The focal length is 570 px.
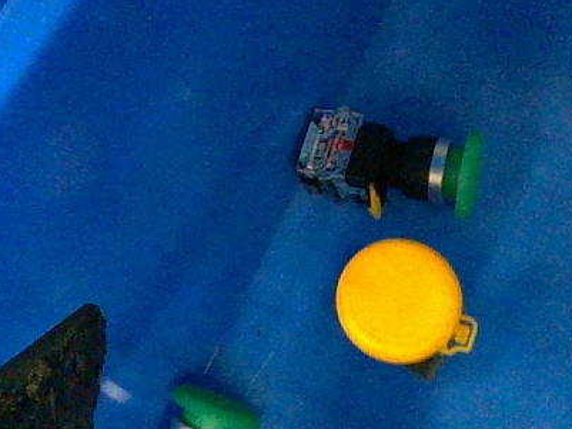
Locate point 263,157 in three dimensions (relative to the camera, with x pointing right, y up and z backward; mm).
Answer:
(-10, 25, -245)

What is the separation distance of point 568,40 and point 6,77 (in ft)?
0.874

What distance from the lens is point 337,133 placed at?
26.0 cm

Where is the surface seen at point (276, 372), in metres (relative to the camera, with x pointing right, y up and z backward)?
(-0.004, -0.070, -0.253)

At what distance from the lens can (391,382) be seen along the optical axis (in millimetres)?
241

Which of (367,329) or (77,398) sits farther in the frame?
(367,329)

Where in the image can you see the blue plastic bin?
(183,63)

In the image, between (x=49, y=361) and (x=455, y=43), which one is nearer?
(x=49, y=361)

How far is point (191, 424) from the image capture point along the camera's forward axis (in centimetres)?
23.3

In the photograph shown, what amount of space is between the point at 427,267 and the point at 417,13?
0.572 feet

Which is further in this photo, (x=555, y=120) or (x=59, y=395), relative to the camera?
(x=555, y=120)

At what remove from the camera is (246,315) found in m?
0.268

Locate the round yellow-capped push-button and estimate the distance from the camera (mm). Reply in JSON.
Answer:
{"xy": [401, 300], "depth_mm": 198}

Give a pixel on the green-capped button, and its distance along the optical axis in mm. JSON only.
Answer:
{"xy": [398, 158], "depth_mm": 246}

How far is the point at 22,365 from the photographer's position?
8.1cm

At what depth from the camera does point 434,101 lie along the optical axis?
29.0cm

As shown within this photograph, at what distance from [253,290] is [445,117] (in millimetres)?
128

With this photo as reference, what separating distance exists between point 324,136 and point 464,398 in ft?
0.417

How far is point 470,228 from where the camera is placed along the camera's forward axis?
0.847 feet

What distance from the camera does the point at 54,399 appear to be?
0.082 metres
